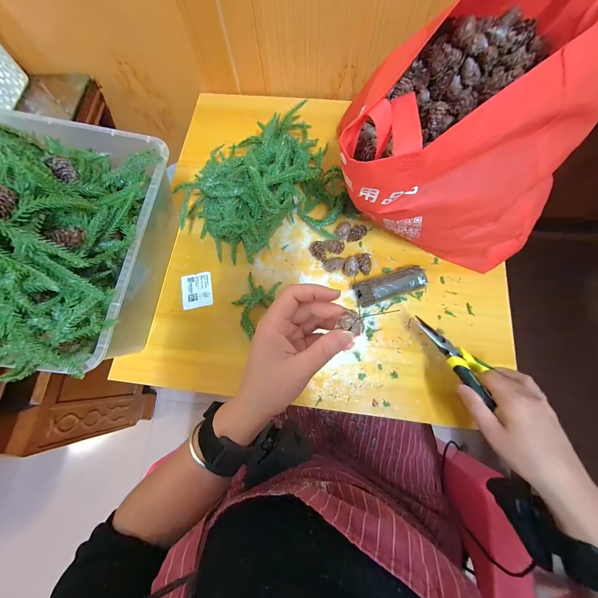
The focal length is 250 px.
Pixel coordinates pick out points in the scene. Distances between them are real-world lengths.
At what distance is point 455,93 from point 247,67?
39.0 cm

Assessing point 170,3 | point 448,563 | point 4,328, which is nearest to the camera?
point 448,563

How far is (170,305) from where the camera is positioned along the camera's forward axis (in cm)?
40.9

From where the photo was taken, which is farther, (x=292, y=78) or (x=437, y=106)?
(x=292, y=78)

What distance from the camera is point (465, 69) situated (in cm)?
35.4

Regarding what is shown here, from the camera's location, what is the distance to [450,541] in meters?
0.338

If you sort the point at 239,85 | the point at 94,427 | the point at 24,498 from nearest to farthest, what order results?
the point at 239,85 < the point at 94,427 < the point at 24,498

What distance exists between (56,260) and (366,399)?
0.391 meters

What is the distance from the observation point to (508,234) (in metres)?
0.357

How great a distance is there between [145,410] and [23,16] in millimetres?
968

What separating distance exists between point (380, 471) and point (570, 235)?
0.655m

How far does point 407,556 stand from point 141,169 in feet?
1.615

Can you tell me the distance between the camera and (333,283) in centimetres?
41.1

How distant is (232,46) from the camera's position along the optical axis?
47.2 centimetres

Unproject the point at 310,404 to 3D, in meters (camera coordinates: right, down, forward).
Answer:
(0.017, 0.151, 0.361)

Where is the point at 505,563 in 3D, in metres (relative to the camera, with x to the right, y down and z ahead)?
(0.241, 0.309, 0.295)

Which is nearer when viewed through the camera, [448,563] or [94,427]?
[448,563]

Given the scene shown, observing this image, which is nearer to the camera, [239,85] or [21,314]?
[21,314]

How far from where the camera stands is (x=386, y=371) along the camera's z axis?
37.0cm

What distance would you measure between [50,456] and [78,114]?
46.66 inches

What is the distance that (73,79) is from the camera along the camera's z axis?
0.522 m

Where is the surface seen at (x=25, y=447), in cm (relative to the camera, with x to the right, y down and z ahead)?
(-51.7, 28.1, 47.6)

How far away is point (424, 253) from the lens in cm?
42.4
